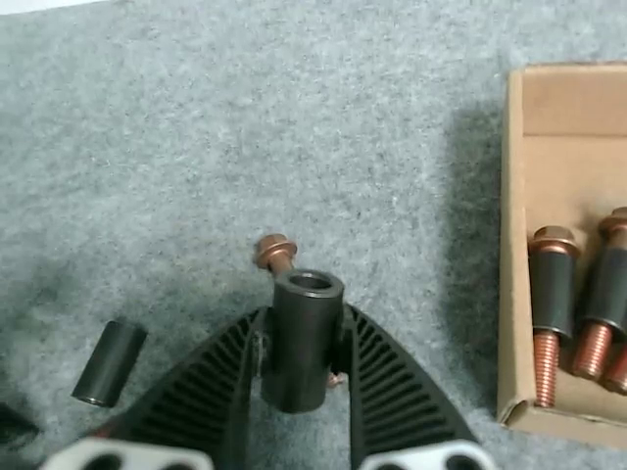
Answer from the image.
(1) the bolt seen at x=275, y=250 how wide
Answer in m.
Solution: 0.019 meters
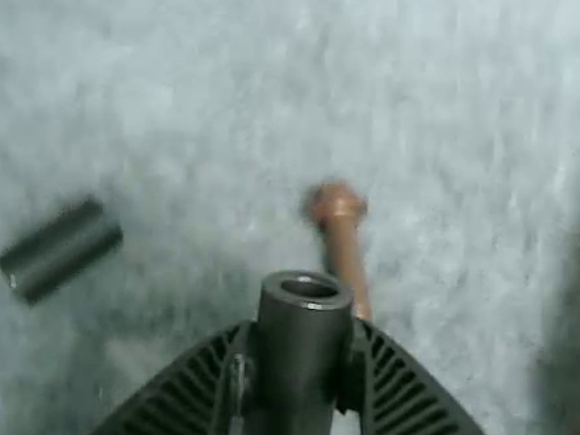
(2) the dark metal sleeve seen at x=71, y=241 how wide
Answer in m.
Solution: 0.016 meters
